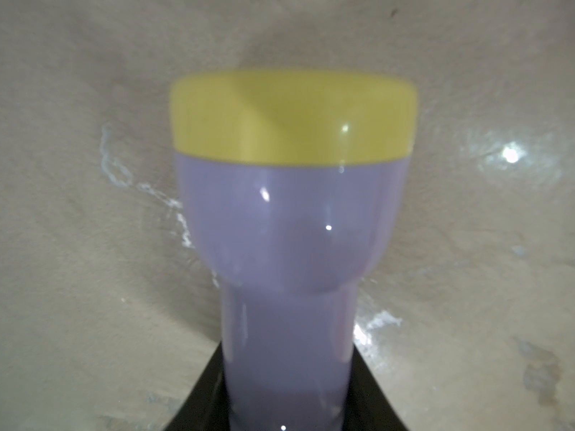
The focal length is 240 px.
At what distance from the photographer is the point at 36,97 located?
0.224 feet

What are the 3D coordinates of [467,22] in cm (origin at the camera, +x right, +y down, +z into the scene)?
(4.5, -4.5, 5.8)

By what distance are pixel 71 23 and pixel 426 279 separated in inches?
4.94

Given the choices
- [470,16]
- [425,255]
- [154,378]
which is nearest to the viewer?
[470,16]

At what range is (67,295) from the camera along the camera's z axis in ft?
0.290

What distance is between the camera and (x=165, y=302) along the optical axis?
0.284 ft

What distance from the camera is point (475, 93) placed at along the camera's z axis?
63 millimetres

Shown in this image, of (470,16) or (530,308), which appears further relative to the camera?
(530,308)

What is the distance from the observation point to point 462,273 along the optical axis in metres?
0.081

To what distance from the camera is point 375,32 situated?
0.196ft

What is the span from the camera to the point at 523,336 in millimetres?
88

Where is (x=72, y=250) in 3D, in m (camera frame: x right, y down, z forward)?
(-0.072, 0.011, 0.082)

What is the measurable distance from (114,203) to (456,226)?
10.8 cm

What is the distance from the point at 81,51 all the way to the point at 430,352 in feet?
0.474

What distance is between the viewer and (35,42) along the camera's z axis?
64mm

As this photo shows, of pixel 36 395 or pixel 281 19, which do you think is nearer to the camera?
pixel 281 19

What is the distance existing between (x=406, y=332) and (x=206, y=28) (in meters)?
0.111
